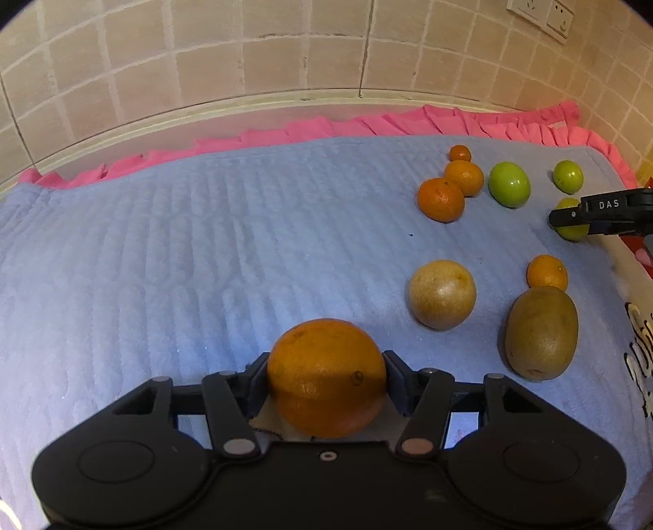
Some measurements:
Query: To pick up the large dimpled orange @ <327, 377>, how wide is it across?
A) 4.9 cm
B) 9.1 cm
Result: A
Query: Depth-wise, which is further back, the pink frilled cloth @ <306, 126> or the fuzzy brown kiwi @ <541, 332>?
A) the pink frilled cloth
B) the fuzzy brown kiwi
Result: A
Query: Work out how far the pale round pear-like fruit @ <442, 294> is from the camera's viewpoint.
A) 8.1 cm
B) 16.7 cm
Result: B
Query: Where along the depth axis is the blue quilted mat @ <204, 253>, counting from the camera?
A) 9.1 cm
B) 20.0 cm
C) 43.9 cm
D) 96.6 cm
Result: B
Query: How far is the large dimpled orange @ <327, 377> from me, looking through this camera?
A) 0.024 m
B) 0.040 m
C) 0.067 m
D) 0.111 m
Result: D
